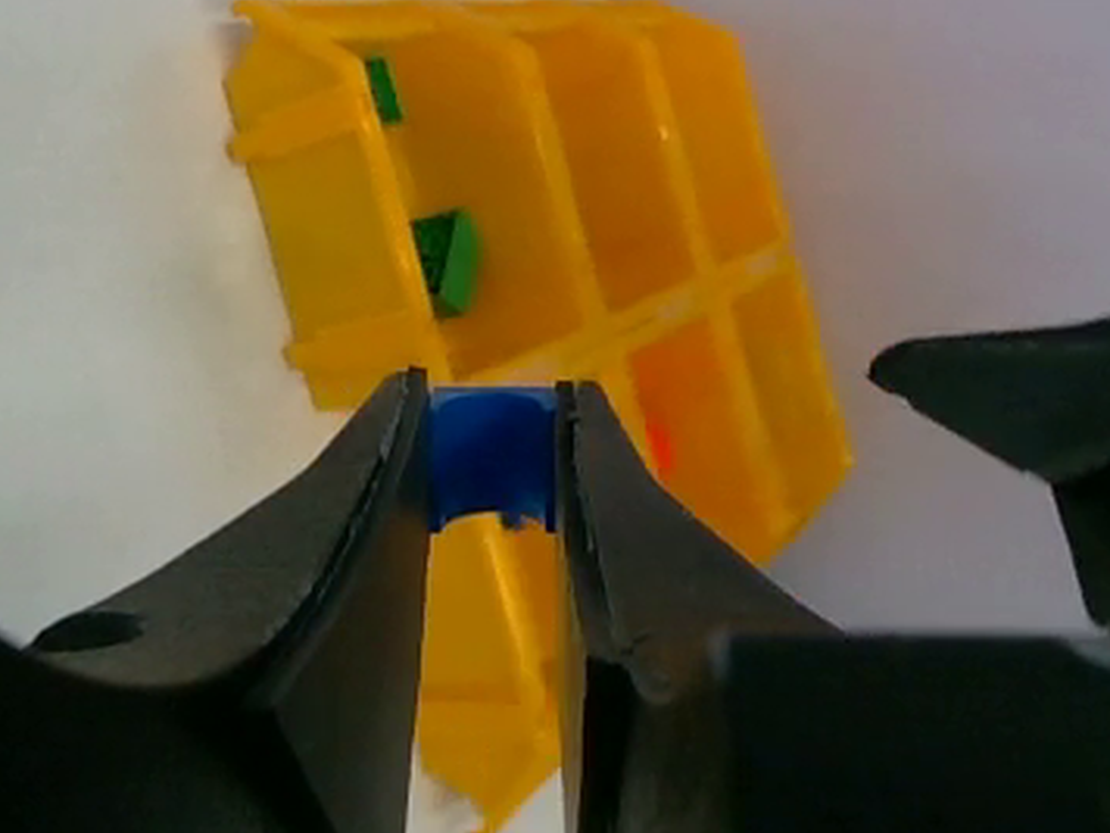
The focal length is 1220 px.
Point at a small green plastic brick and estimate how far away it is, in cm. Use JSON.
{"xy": [444, 241], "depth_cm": 55.8}
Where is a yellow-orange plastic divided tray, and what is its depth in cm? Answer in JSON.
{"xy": [590, 132], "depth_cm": 67.3}
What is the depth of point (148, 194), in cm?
46.7
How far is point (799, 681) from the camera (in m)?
0.033
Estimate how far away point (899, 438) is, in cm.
77.5
